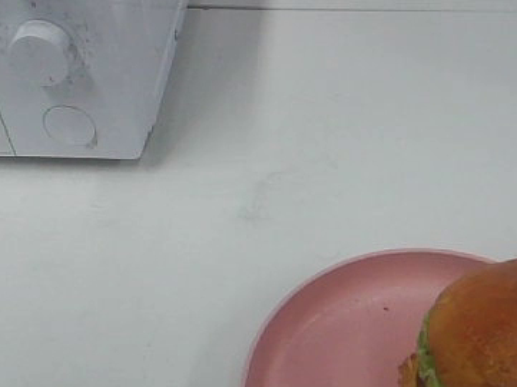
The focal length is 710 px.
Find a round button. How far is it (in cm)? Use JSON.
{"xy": [68, 122], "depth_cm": 50.3}
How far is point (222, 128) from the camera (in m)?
0.576
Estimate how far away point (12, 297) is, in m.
0.461
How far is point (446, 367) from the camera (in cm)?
32.8
